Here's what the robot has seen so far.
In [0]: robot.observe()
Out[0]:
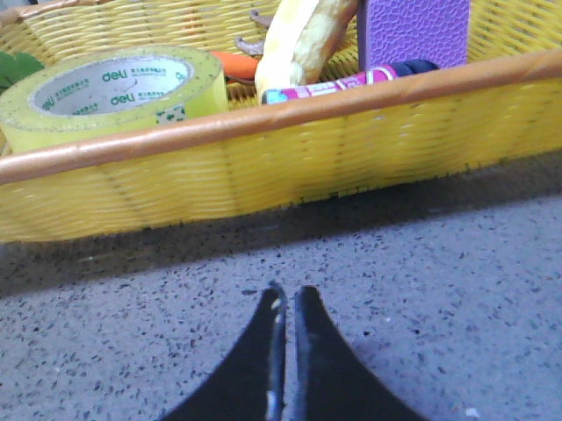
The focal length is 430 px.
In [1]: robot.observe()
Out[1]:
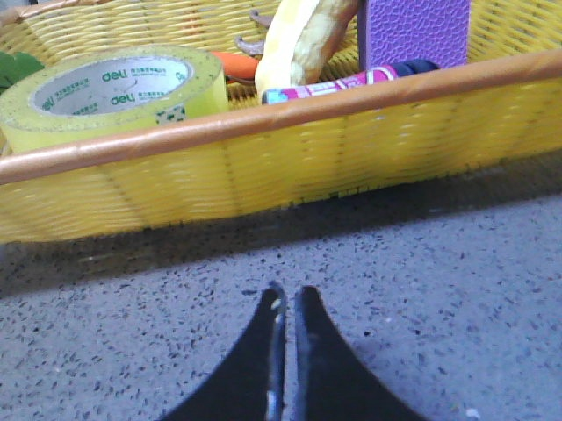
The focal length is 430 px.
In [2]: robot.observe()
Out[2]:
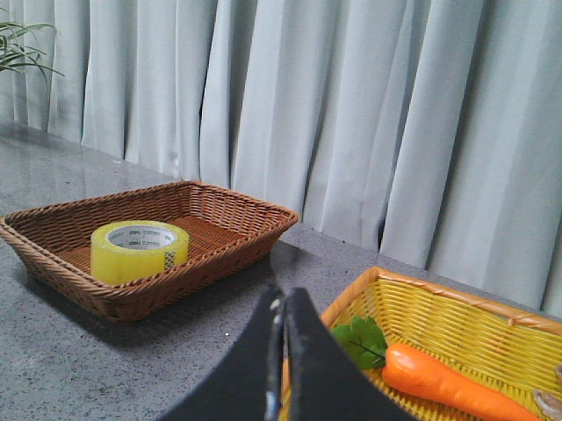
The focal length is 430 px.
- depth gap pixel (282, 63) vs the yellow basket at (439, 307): 0.274 m
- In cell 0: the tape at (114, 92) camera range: 0.263 m
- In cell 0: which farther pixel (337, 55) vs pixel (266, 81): pixel (337, 55)
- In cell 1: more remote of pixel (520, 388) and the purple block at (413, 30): the purple block at (413, 30)
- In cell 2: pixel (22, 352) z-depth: 0.391 m
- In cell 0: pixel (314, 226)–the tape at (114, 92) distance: 0.154 m
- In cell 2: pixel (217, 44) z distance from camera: 0.818 m
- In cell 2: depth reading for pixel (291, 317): 0.094 m
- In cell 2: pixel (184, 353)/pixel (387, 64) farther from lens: pixel (387, 64)
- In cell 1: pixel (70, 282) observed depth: 0.189 m
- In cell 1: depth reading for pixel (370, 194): 0.218 m
